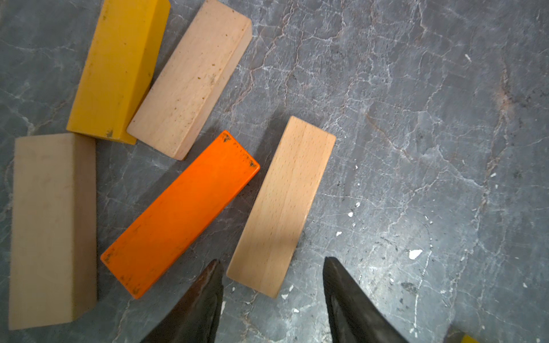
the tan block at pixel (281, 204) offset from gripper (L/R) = Right by 0.4 cm.
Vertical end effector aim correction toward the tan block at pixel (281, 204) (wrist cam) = Up.
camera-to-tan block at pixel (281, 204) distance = 10.4 cm.
